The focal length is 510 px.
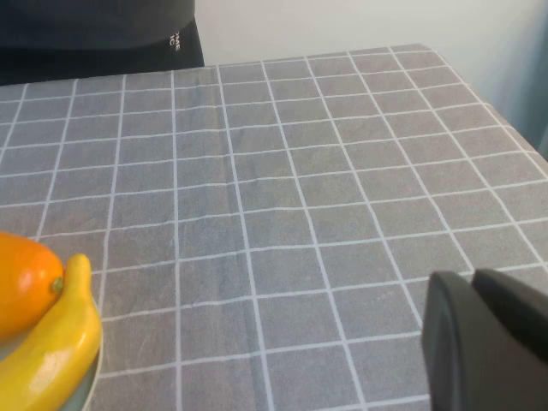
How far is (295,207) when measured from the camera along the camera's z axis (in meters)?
0.44

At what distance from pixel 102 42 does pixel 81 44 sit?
23 mm

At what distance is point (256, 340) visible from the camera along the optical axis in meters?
0.33

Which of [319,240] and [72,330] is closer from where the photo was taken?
[72,330]

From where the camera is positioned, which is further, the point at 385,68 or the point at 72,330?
the point at 385,68

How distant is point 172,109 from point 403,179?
0.842 ft

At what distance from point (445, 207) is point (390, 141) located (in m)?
0.11

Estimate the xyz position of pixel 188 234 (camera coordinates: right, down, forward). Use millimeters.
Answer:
(-62, 18, 407)

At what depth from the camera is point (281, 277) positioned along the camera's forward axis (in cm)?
37.8

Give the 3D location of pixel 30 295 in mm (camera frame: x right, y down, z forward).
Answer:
(-137, 49, 302)

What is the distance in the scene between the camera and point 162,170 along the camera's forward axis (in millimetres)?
471

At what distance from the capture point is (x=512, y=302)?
9.8cm

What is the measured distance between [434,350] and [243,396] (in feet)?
0.70

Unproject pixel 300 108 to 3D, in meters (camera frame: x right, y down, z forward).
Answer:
(0.038, -0.116, 0.581)

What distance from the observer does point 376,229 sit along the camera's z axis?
427 millimetres

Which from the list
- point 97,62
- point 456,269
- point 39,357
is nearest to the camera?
point 39,357

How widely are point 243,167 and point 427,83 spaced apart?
0.30 meters

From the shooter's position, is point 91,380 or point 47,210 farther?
point 47,210

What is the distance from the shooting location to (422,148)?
52.9 centimetres

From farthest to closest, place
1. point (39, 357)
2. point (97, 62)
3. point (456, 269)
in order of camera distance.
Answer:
point (97, 62)
point (456, 269)
point (39, 357)

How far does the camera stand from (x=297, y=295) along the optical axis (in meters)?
0.36

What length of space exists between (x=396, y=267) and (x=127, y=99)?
13.83 inches

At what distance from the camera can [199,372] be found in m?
0.31
